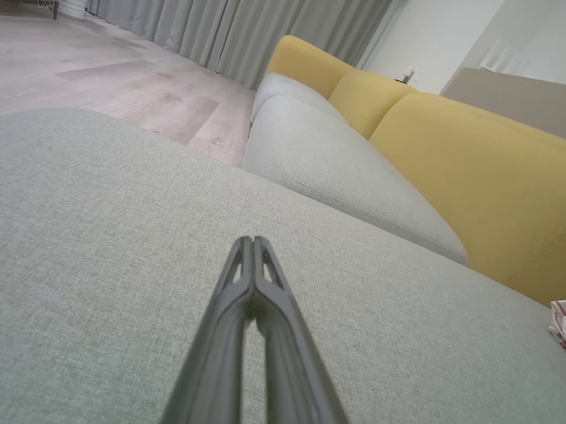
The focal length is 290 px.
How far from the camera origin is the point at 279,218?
326 millimetres

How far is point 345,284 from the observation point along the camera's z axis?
27.5cm

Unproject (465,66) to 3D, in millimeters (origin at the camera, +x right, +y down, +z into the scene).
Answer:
(1019, -816, 1718)

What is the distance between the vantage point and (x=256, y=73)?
3429mm

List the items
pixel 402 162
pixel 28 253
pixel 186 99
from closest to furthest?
1. pixel 28 253
2. pixel 402 162
3. pixel 186 99

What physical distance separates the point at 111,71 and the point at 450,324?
209.7 cm

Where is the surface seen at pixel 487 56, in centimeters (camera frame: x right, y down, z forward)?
(109.2, -83.2, 163.9)

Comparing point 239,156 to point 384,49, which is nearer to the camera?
point 239,156

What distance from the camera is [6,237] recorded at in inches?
6.13

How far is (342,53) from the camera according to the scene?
3.412m

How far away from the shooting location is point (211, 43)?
3.222 m

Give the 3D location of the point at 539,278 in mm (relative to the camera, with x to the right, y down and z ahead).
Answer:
(592, 155, 697)

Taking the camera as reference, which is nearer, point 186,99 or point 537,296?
point 537,296

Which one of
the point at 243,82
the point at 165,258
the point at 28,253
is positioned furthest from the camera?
the point at 243,82

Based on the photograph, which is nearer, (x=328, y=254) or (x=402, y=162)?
(x=328, y=254)

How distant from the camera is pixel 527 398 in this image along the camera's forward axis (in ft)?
0.869

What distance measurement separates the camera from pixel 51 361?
120mm

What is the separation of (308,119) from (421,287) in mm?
877

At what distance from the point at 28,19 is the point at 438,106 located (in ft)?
8.639

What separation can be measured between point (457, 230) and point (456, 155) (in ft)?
0.954

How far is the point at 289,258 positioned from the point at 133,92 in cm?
171.5

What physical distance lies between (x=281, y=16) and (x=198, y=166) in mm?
3493

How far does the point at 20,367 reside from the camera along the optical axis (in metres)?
0.112
